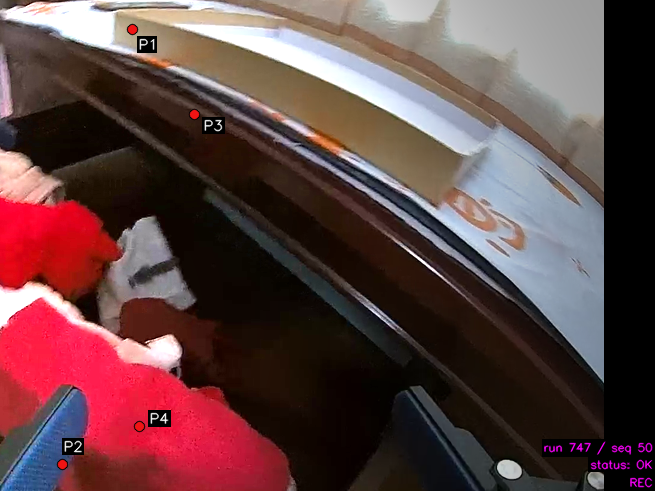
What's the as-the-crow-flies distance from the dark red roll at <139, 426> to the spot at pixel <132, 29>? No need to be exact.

Roughly 28 centimeters.

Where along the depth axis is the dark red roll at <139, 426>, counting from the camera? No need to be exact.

Roughly 12 centimeters.

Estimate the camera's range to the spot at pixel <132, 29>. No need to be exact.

Roughly 24 centimeters.

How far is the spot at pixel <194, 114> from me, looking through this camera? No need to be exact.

Roughly 19 centimeters.

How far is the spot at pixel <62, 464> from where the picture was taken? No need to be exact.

Roughly 7 centimeters.

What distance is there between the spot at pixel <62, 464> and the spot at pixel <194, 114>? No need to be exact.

Roughly 18 centimeters.

